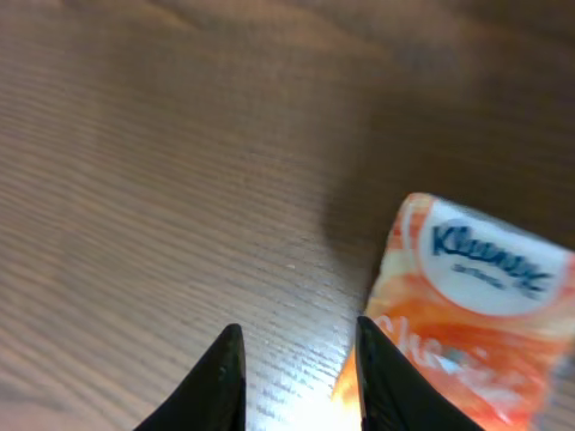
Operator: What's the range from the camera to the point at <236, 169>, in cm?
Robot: 15.9 cm
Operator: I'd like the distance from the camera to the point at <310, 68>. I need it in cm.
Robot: 15.1 cm
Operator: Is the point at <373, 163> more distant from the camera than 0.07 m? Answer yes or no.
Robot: yes
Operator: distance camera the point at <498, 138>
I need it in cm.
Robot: 13.1 cm
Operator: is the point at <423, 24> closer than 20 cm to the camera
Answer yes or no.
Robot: yes
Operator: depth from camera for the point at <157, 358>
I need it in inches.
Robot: 6.7 in
